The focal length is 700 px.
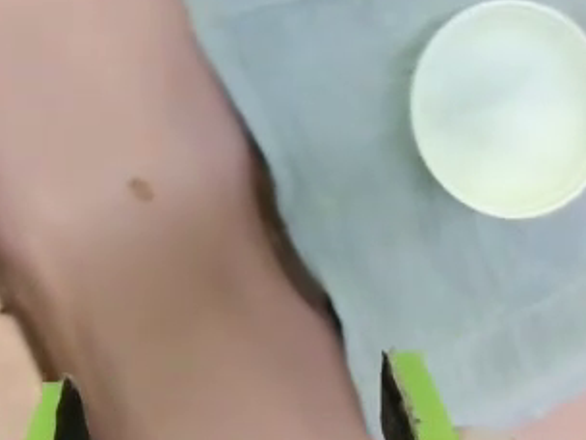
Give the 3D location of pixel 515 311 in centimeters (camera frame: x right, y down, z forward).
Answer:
(15.0, 6.3, 45.5)

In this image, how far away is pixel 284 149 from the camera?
41.5 centimetres

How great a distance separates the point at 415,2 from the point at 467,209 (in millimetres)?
133

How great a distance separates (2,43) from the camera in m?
0.389

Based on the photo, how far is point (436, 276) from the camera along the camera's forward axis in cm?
44.3

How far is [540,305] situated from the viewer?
45.7 cm

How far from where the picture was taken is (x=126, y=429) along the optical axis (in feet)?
1.428

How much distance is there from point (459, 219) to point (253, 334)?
149 mm

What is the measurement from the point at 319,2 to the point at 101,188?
0.173m

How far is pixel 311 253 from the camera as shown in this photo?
43.1 centimetres

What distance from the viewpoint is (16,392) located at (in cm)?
40.3

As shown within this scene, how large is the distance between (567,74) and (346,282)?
0.622 feet

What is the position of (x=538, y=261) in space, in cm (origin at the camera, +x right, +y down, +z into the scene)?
(16.7, 3.0, 45.6)

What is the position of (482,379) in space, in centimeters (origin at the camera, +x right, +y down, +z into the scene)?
(13.1, 10.9, 46.0)

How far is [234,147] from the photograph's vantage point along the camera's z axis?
41.9 cm

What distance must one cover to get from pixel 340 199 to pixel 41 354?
0.211 m

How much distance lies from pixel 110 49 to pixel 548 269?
1.047 feet

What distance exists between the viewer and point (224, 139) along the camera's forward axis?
417 millimetres
